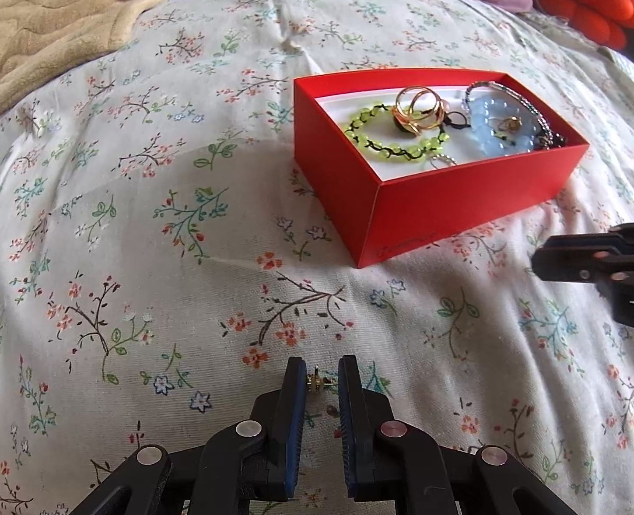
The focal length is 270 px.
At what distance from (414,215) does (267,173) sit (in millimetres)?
95

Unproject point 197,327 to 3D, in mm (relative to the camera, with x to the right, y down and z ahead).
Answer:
(-55, 32, 139)

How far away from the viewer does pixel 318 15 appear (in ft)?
1.01

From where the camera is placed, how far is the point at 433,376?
0.435 ft

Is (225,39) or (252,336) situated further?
(225,39)

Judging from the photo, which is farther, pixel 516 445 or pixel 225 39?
pixel 225 39

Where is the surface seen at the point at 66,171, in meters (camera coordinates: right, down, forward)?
(-0.227, -0.082, 0.218)

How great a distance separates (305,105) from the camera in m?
0.16

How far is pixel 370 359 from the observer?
13.5 cm

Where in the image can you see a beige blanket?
(41, 36)

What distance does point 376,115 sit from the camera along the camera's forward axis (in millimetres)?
171

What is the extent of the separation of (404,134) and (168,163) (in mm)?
151

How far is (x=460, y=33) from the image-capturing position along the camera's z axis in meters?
0.33

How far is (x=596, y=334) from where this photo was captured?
0.14 meters

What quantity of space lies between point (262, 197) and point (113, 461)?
16.0 cm

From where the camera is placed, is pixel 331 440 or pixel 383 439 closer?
pixel 383 439

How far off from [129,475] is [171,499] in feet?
0.04

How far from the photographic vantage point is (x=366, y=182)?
12.3 centimetres

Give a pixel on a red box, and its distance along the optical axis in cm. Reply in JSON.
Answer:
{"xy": [457, 211], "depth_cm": 15.3}

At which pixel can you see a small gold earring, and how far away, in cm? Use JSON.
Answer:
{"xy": [318, 382], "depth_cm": 12.7}
